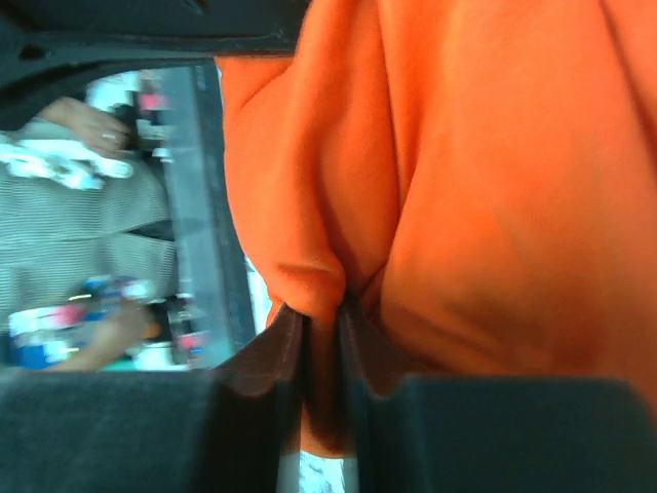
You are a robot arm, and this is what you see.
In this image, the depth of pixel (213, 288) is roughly 51.0 centimetres.
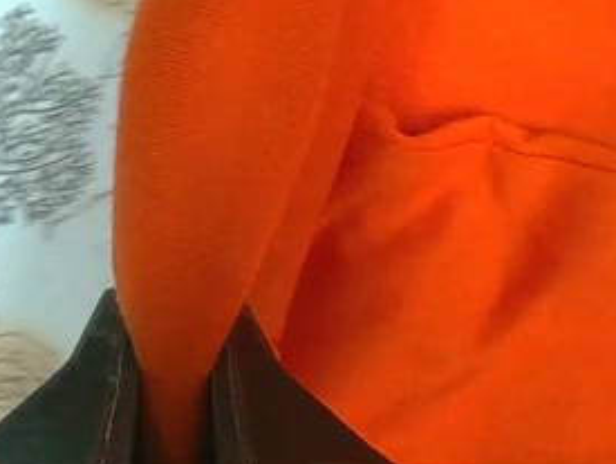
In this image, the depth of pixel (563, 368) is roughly 17.4 centimetres.
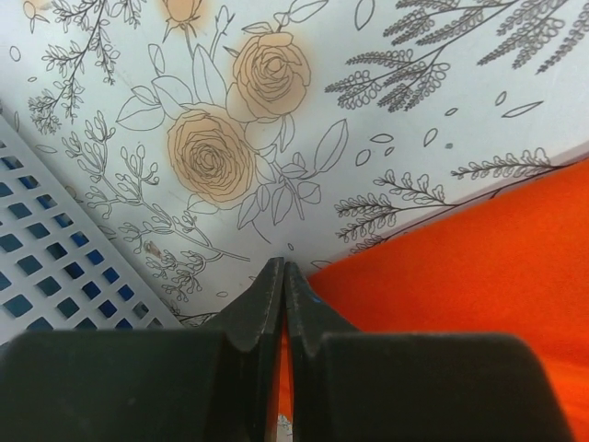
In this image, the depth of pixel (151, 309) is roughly 17.4 centimetres.
